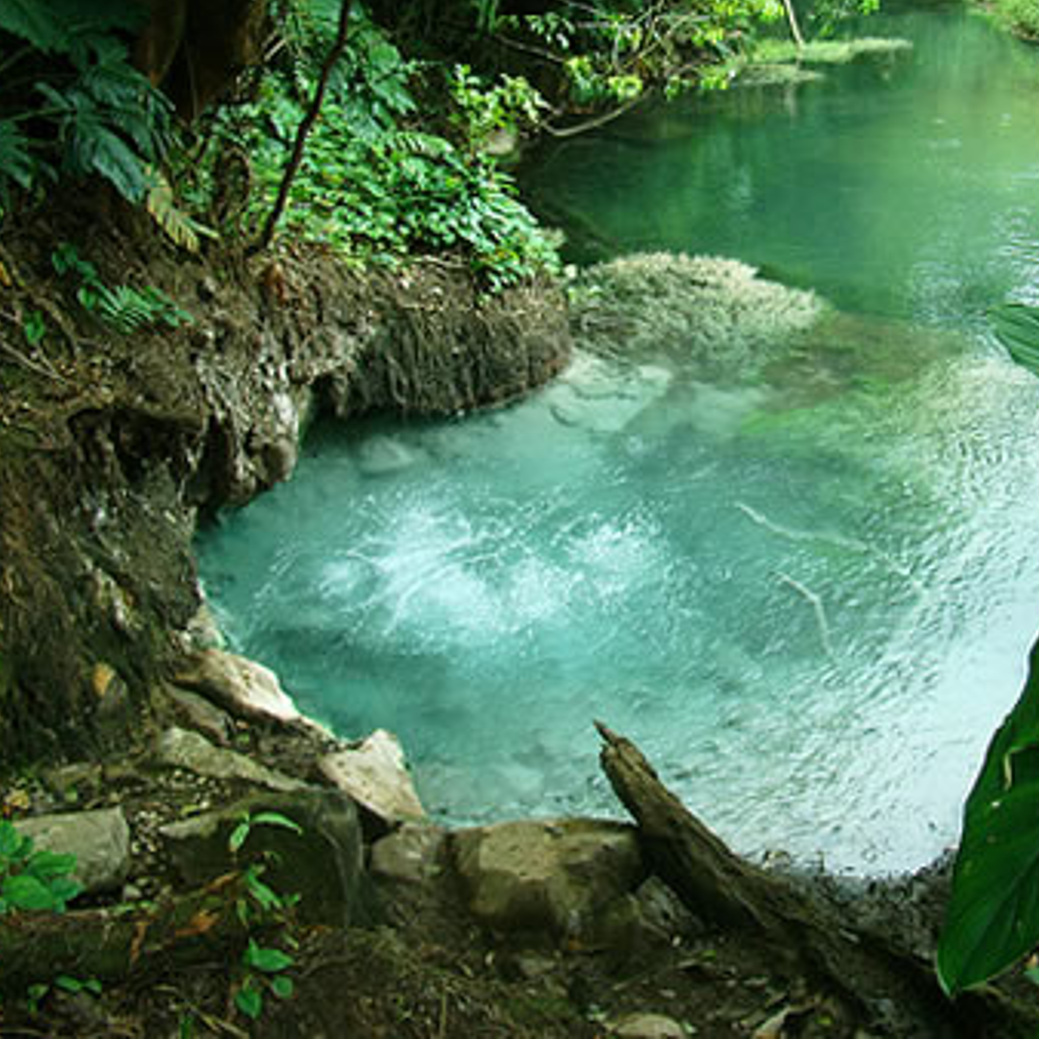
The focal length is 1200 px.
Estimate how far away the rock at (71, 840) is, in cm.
178.2
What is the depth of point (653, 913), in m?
2.143
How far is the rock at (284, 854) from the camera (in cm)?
175.7
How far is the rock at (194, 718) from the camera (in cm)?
264.5
